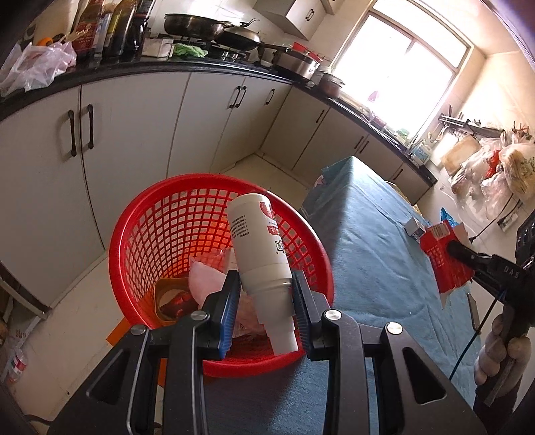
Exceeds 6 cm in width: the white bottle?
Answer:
No
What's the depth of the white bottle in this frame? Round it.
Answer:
11 cm
